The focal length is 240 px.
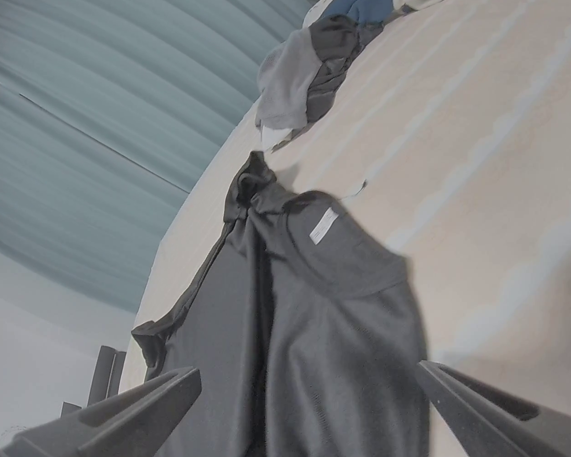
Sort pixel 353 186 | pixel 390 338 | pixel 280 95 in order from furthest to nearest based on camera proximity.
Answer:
pixel 280 95
pixel 353 186
pixel 390 338

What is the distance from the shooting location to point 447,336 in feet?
0.311

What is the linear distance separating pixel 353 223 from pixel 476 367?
13.4 centimetres

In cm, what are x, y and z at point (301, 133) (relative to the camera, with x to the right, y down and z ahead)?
(2.6, -15.6, 37.9)

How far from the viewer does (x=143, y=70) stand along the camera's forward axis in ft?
3.948

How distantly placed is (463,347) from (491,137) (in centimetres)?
13.6

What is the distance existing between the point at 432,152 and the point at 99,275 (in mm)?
2644

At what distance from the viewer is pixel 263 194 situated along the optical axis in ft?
0.996

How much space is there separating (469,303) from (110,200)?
82.29 inches

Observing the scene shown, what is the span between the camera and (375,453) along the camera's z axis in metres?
0.081

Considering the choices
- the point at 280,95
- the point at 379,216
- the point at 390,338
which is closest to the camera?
the point at 390,338

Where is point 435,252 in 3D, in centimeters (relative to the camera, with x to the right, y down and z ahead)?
(8.8, 1.3, 12.3)

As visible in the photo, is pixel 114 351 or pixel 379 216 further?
pixel 114 351

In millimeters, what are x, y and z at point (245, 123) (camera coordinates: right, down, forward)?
(-175, -457, 991)

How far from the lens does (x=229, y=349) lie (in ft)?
0.771

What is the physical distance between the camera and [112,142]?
138.8cm

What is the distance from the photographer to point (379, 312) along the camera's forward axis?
12.9 centimetres

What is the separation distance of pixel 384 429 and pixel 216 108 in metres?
1.690

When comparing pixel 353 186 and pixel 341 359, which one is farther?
pixel 353 186

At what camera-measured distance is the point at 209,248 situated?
46.9cm

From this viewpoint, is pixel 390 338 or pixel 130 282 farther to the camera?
pixel 130 282

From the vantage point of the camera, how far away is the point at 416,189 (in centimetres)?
15.6

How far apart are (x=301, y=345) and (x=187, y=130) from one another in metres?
1.648
